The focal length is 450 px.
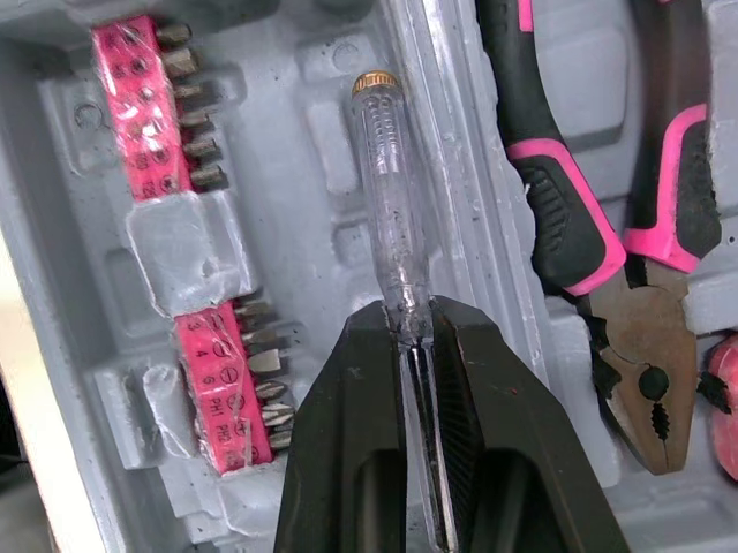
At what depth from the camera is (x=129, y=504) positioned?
0.131m

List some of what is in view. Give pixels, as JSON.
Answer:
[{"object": "clear tester", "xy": [386, 220]}]

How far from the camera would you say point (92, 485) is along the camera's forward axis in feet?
0.421

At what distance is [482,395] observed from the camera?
6.5 cm

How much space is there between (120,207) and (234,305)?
0.152ft

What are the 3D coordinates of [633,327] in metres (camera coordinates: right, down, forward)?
(0.072, 0.014, 0.121)

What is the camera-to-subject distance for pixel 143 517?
0.437 ft

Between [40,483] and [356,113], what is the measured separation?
154 mm

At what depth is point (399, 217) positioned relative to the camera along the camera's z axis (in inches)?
4.16

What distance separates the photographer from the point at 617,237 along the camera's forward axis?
4.66 inches

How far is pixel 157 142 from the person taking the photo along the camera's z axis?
119 millimetres

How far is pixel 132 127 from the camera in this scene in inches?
4.67

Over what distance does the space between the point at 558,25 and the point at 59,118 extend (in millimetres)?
141

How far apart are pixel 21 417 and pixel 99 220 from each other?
6.9 cm

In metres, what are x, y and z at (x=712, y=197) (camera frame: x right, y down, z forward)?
(0.092, -0.022, 0.119)
